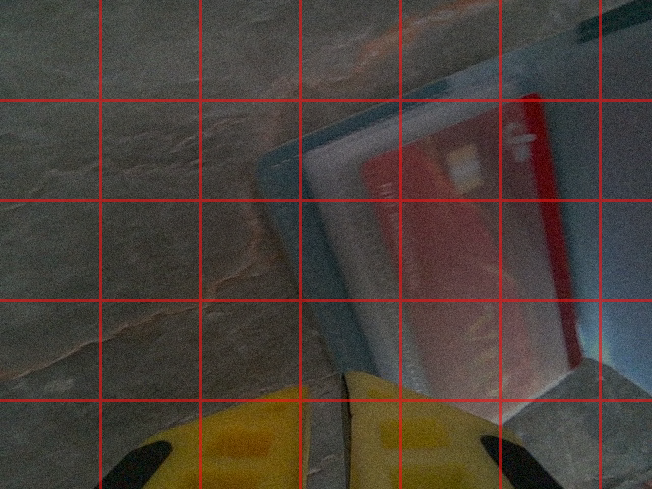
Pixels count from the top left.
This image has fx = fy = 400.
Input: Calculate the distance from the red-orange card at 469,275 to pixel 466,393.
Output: 3.1 centimeters.
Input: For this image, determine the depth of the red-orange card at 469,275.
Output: 9.5 centimeters.
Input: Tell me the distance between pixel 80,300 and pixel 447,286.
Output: 8.4 centimeters.
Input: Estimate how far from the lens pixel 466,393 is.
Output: 10.2 centimeters.
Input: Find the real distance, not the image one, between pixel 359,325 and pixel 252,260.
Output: 3.1 centimeters.
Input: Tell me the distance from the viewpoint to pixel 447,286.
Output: 9.5 centimeters.
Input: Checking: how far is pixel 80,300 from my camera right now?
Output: 8.8 centimeters.
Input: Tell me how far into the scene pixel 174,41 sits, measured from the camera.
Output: 8.6 centimeters.
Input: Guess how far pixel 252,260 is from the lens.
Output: 10.0 centimeters.
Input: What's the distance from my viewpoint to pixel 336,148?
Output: 8.6 centimeters.
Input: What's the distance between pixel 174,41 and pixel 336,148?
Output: 4.2 centimeters.
